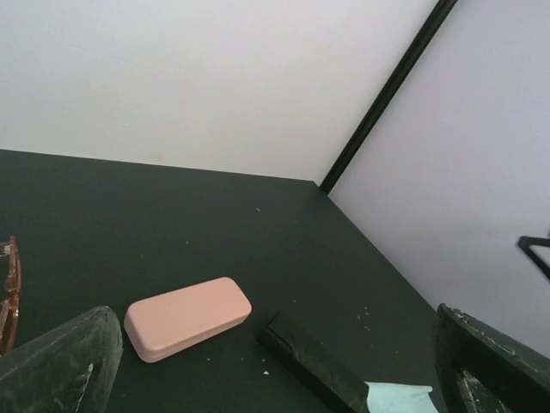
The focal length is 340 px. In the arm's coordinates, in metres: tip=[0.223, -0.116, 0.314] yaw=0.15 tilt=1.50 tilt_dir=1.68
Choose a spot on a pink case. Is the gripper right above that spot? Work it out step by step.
Pink case: at (167, 323)
Spot straight below the gripper: below the picture
Offset right in the picture ≈ -0.011 m
Offset up in the picture ≈ 0.209 m
Picture right, in the arm's axes = (cos(yaw), sin(yaw)) = (cos(0.15), sin(0.15)) = (0.989, 0.149)
Picture up, in the arm's axes = (-sin(yaw), cos(yaw)) = (-0.149, 0.989)
Move = offset right × picture right + offset up × picture up = -0.011 × (0.989, 0.149) + 0.209 × (-0.149, 0.989) = (-0.042, 0.205) m
Target = tip + move = (0.223, -0.116) + (-0.042, 0.205) = (0.181, 0.089) m
Distance to move = √((-0.042)² + 0.205²) = 0.209 m
Lined up (within 0.02 m)? 0.209 ≥ 0.02, so no
